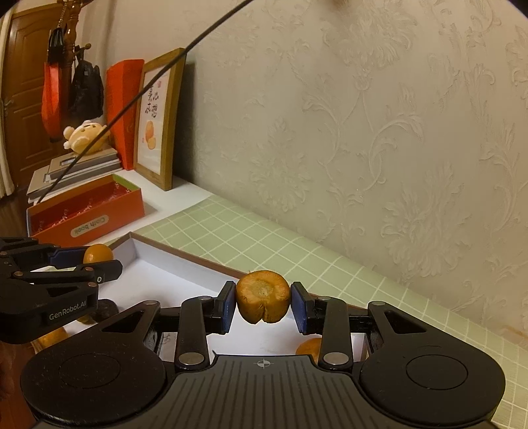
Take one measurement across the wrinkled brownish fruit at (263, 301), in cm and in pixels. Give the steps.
True size ~ 3.1 cm
Edge pixels: (262, 270), (264, 322)
Apparent size = sqrt((264 - 262)**2 + (322 - 270)**2) = 52 px
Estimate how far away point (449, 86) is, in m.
0.196
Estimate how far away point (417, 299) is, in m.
0.286
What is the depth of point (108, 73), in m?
0.615
